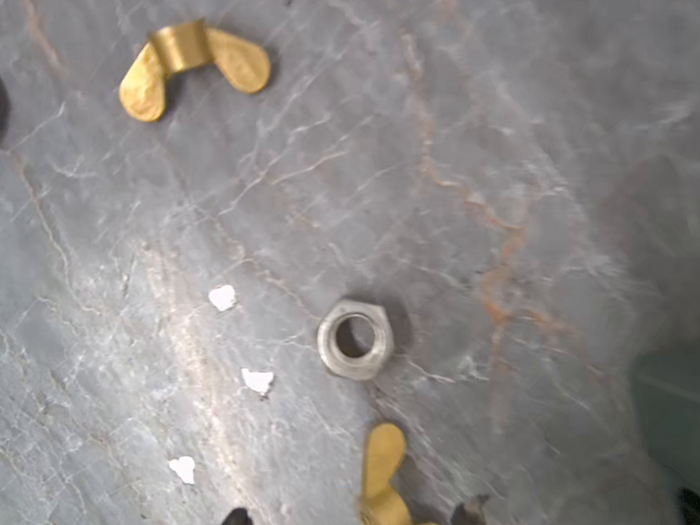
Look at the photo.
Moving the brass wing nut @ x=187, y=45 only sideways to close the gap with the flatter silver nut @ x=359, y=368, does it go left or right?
right

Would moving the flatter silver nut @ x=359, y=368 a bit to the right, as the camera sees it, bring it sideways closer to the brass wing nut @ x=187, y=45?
no

